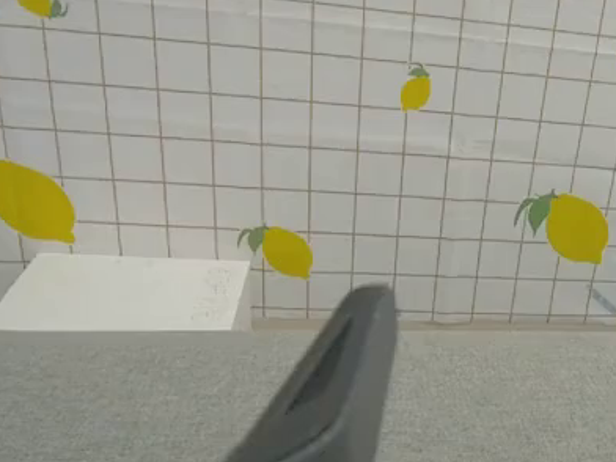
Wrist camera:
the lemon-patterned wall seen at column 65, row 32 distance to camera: 83 centimetres.
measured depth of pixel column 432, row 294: 94 centimetres.
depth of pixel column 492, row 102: 83 centimetres.
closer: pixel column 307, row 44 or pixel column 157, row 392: Pixel column 157, row 392.
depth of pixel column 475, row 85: 82 centimetres.
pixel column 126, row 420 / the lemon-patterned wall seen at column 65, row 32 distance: 59 centimetres.
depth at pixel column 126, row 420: 33 centimetres.
